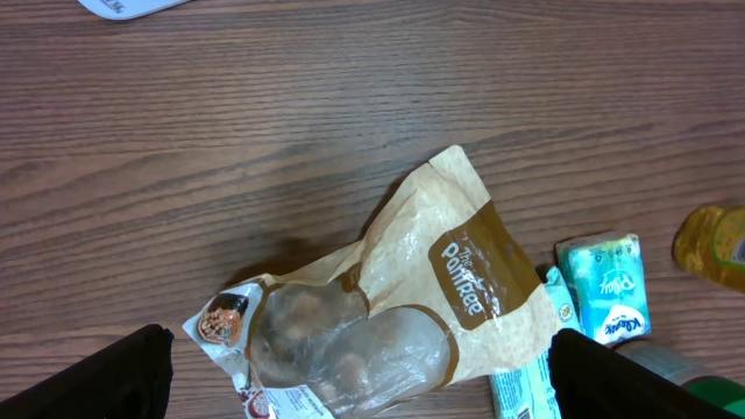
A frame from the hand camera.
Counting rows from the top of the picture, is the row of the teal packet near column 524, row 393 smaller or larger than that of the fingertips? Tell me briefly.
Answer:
The row number is larger for the teal packet near column 524, row 393.
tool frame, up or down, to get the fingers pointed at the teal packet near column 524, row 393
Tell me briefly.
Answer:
It's down.
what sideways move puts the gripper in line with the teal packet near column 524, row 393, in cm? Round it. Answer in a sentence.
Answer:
Relative to the jaws, the side-to-side position of the teal packet near column 524, row 393 is 11 cm to the right.
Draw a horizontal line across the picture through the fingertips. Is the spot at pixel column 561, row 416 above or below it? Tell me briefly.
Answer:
The spot at pixel column 561, row 416 appears below the fingertips in the picture.
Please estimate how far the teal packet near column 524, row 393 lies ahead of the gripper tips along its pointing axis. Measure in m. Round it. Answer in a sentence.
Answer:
The axial distance from the jaws to the teal packet near column 524, row 393 is 0.12 m.
